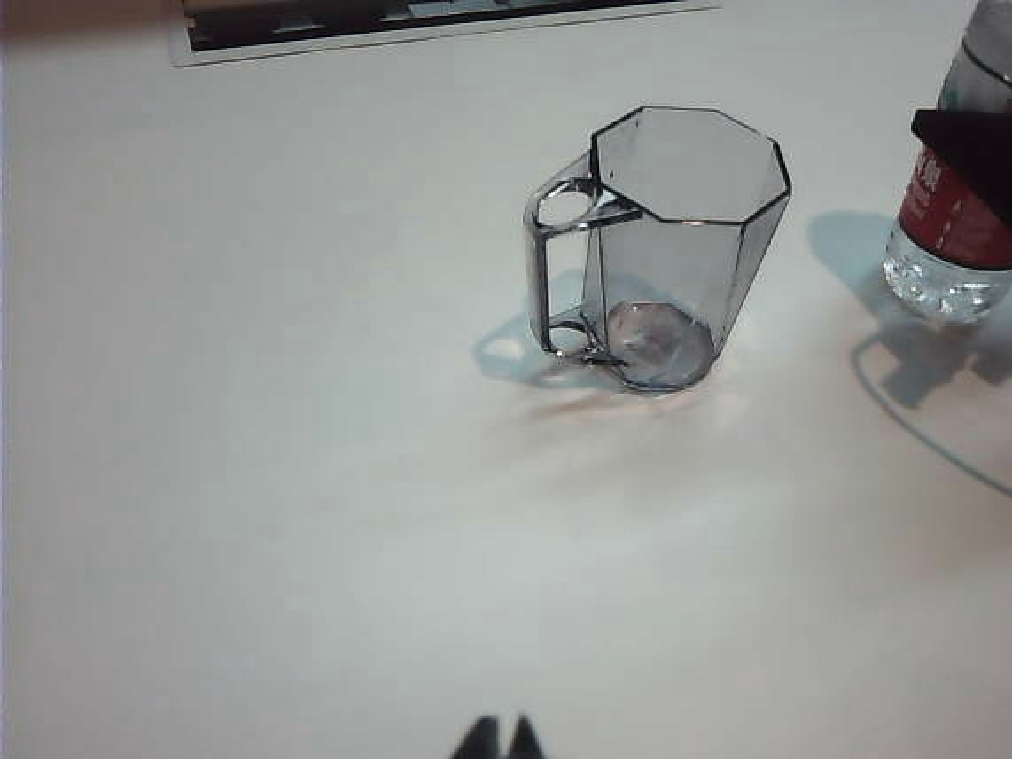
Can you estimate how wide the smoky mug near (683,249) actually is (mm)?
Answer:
about 98 millimetres
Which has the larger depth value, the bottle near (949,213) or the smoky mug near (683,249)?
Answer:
the bottle
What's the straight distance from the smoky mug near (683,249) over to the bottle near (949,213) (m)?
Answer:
about 0.149 metres
